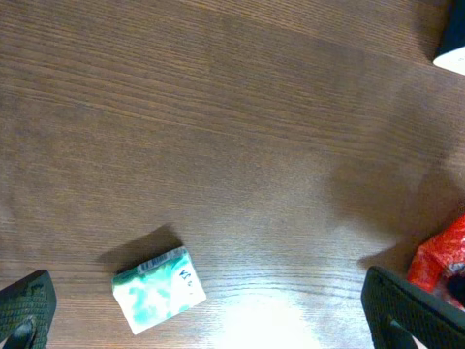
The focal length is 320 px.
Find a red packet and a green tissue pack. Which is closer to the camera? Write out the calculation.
Red packet: pixel (460, 251), depth ≈ 35.1 cm
Green tissue pack: pixel (157, 287), depth ≈ 28.2 cm
Depths: 28.2 < 35.1
Closer: green tissue pack
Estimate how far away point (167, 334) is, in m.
0.33
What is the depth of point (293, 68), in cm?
30.1
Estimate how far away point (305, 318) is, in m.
0.36
